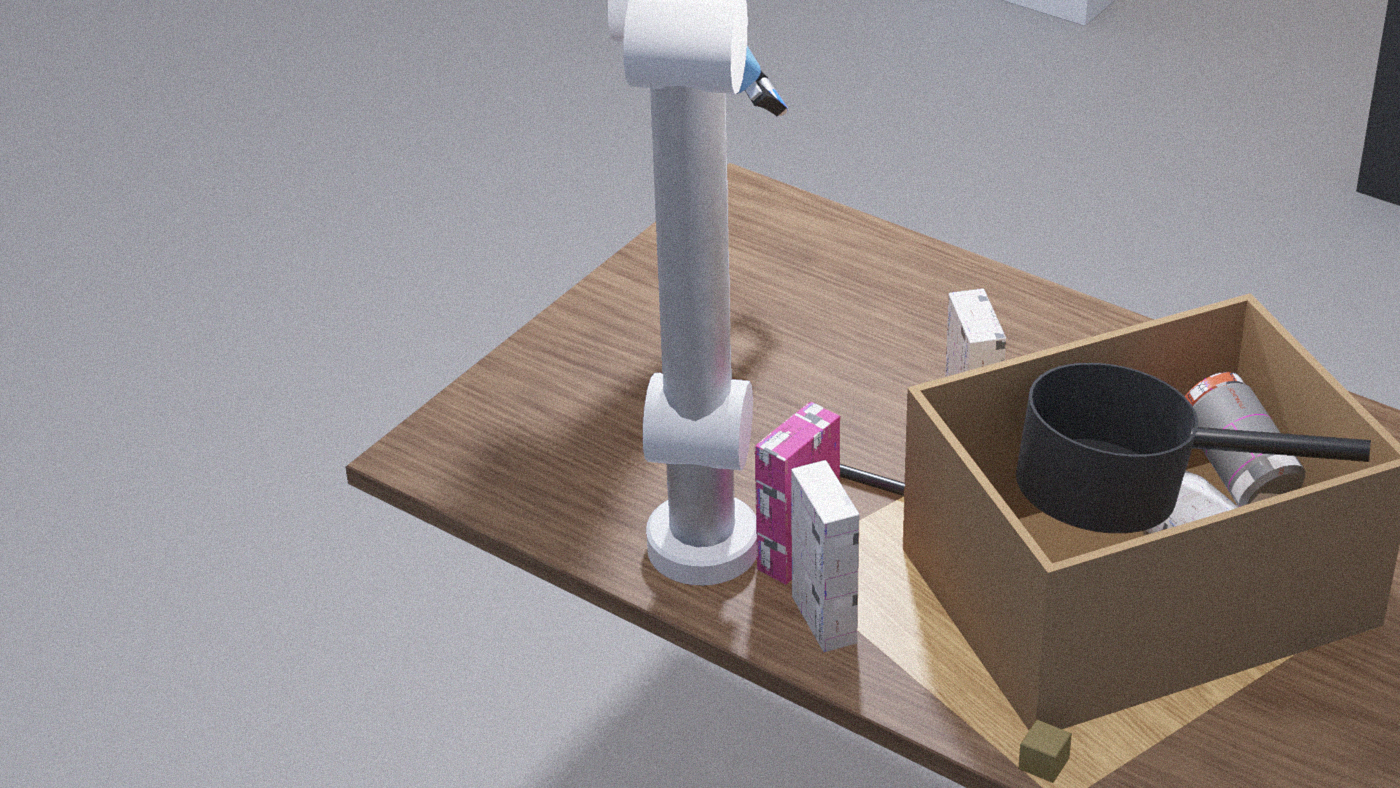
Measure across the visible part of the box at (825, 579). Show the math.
Real size ≈ 19.8 cm
Opposite edges: (825, 461), (826, 651)
Apparent size = sqrt((826 - 825)^2 + (651 - 461)^2) = 190 px
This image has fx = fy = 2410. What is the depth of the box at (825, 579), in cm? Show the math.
Distance = focal length * real size / apparent size = 2410 * 19.8 / 190 = 251.1 cm
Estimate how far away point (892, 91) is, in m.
4.875
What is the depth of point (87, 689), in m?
3.610
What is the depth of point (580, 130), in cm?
479.4
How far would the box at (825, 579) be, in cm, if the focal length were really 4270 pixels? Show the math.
Distance = focal length * real size / apparent size = 4270 * 19.8 / 190 = 445.0 cm
